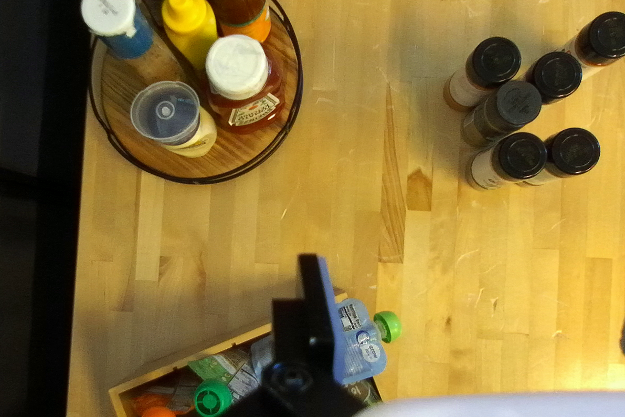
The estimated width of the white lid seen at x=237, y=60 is 5.2 centimetres.
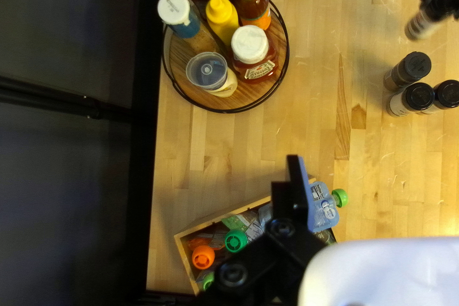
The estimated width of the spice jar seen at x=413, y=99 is 4.1 centimetres.
